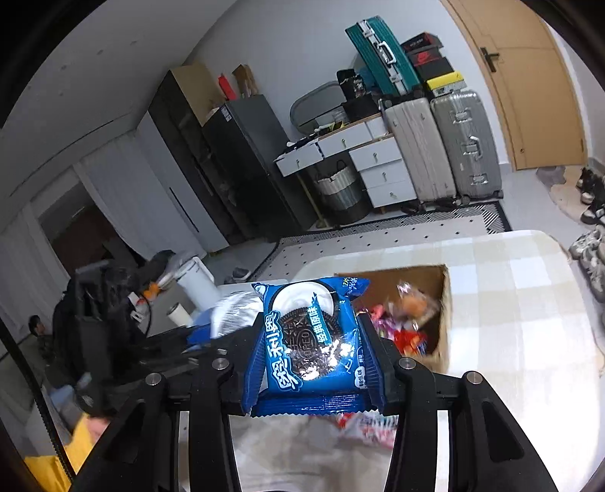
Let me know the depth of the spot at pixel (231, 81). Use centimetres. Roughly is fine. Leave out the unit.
204
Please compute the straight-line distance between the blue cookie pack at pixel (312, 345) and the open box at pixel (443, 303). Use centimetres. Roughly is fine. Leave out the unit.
20
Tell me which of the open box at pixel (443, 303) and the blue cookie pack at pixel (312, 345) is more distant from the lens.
open box
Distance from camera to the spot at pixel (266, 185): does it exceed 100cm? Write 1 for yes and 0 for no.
1
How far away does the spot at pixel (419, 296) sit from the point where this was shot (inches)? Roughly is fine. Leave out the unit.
10
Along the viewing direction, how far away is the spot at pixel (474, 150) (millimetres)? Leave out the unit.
1073
